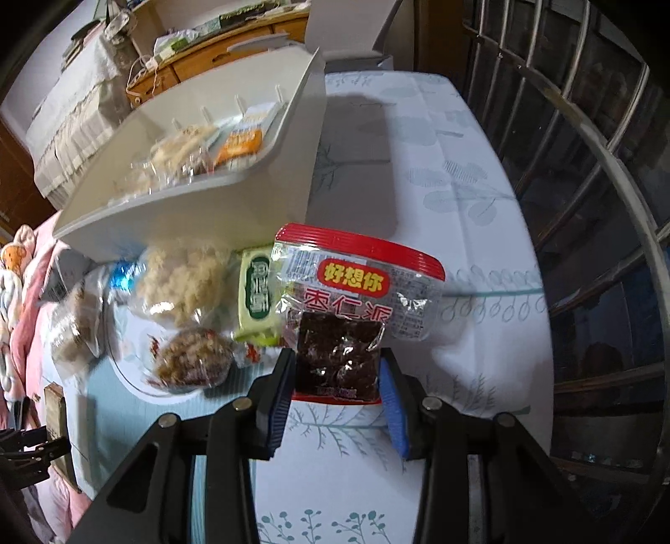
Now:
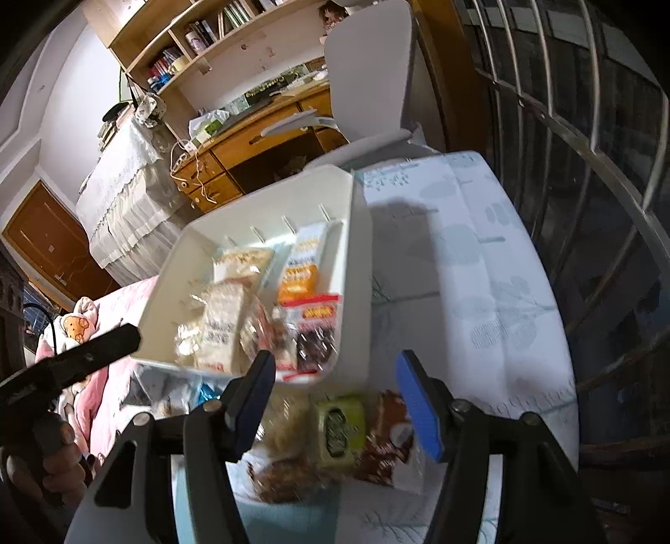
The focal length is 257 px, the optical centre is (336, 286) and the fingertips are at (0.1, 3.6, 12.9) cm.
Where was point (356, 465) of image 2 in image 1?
[281, 327]
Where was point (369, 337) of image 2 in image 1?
[310, 186]
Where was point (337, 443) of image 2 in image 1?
[259, 299]
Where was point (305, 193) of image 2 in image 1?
[262, 72]
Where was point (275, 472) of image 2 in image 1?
[181, 343]
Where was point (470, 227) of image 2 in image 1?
[428, 120]
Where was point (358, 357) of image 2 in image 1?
[297, 186]
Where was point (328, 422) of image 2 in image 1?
[251, 272]
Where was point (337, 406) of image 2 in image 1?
[264, 254]
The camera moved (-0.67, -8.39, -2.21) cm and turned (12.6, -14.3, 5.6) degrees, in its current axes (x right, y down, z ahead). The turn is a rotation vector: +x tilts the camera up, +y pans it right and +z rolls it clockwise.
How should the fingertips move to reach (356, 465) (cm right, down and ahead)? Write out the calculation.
Match in image 1: (281, 327)
Lens distortion: too large to triangulate
Estimated depth ≈ 16.9 cm
Right of the camera ≈ 1.6 cm
Down from the camera ≈ 14.3 cm
From the fingertips = (right, down, depth) − fingertips = (1.6, 14.3, 16.9) − (0.1, 3.6, 12.9) = (1.5, 10.7, 4.0) cm
Between the fingers? no
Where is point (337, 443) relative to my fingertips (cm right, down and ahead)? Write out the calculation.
Match in image 1: (259, 299)
Lens distortion: too large to triangulate
Estimated depth ≈ 18.5 cm
Right of the camera ≈ 0.1 cm
Down from the camera ≈ 13.1 cm
From the fingertips = (right, down, depth) − fingertips = (0.1, 13.1, 18.5) − (0.1, 3.6, 12.9) = (0.0, 9.5, 5.6) cm
Between the fingers? no
